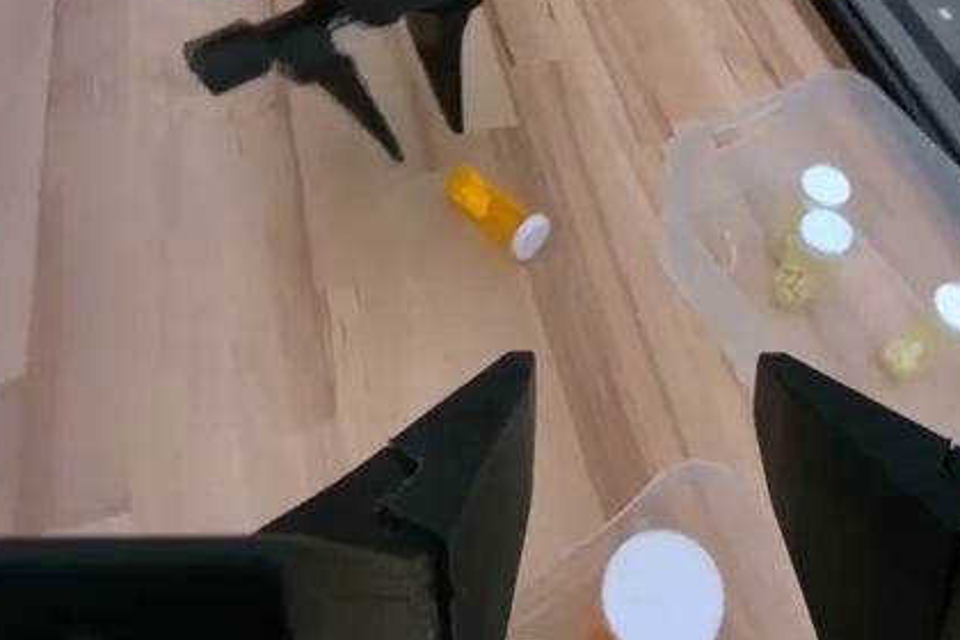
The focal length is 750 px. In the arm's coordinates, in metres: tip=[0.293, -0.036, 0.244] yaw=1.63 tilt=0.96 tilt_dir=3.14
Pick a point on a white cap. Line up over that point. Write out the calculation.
White cap: pixel (664, 595)
Where the gripper would land: (559, 632)
Error right in the image ≈ 0.033 m
Error up in the image ≈ 0.003 m
Image right, in the arm's axes = (cos(yaw), sin(yaw)) = (cos(1.63), sin(1.63)) = (-0.059, 0.998)
Image up, in the arm's axes = (-sin(yaw), cos(yaw)) = (-0.998, -0.059)
Move = error right · image right + error up · image up = 0.033 · (-0.059, 0.998) + 0.003 · (-0.998, -0.059) = (-0.005, 0.033) m
Target = tip + move = (0.293, -0.036) + (-0.005, 0.033) = (0.288, -0.003) m
Length of the move = √((-0.005)² + 0.033²) = 0.033 m
Lined up already (within 0.02 m)? 0.033 ≥ 0.02, so no
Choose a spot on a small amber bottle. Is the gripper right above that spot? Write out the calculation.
Small amber bottle: pixel (515, 227)
Where the gripper would land: (559, 632)
Error right in the image ≈ -0.029 m
Error up in the image ≈ 0.200 m
Image right, in the arm's axes = (cos(yaw), sin(yaw)) = (cos(1.63), sin(1.63)) = (-0.059, 0.998)
Image up, in the arm's axes = (-sin(yaw), cos(yaw)) = (-0.998, -0.059)
Move = error right · image right + error up · image up = -0.029 · (-0.059, 0.998) + 0.200 · (-0.998, -0.059) = (-0.198, -0.041) m
Target = tip + move = (0.293, -0.036) + (-0.198, -0.041) = (0.095, -0.077) m
Length of the move = √((-0.198)² + (-0.041)²) = 0.202 m
Lined up (within 0.02 m)? 0.202 ≥ 0.02, so no
